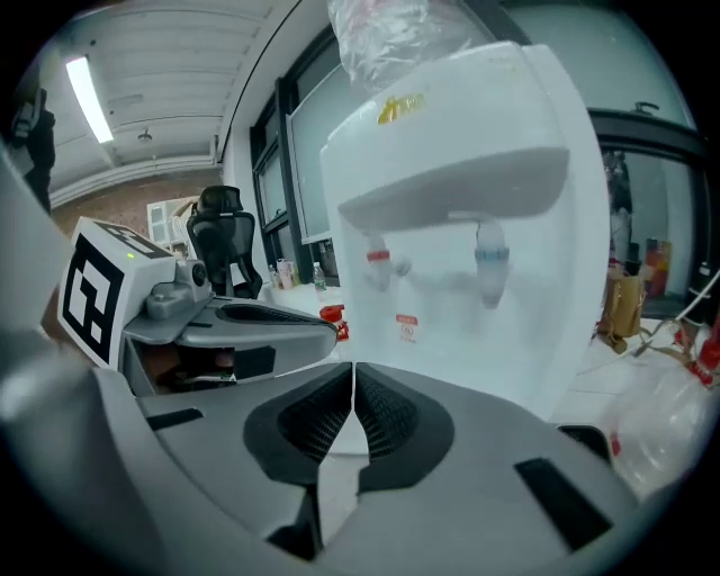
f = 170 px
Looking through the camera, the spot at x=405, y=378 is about 8.0cm away.
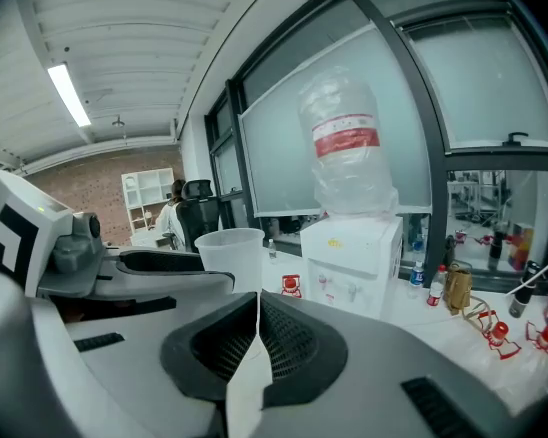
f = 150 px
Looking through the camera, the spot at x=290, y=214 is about 141.8cm away.
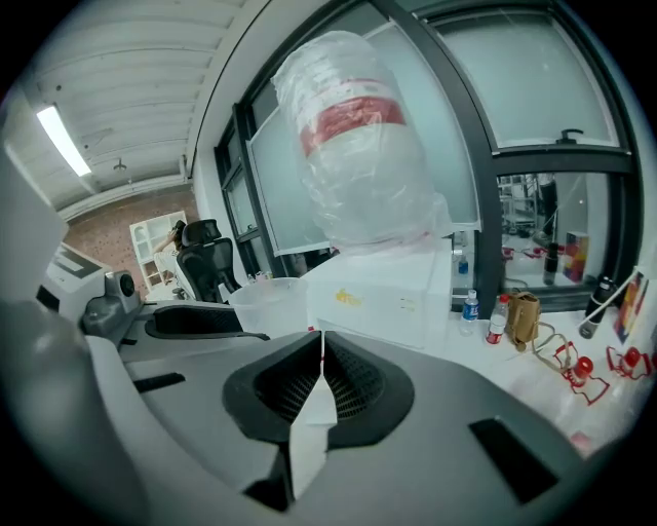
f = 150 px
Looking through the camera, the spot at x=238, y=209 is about 188.7cm away.
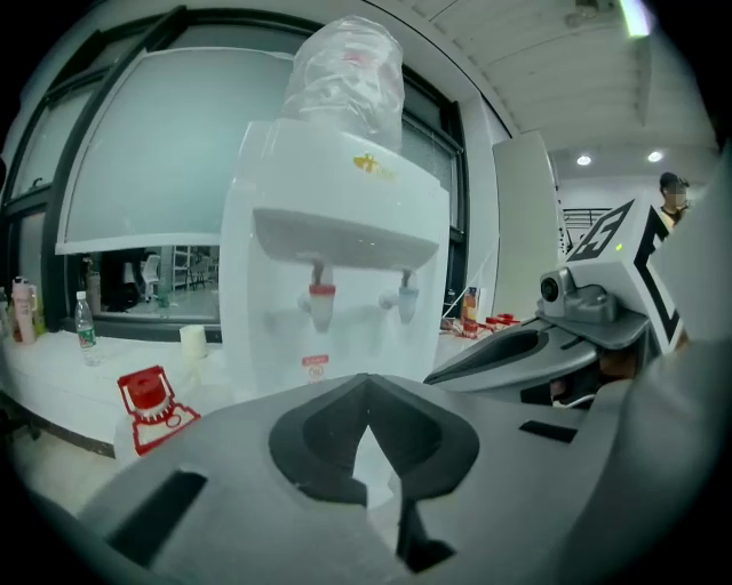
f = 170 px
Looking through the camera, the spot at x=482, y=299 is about 101.7cm away.
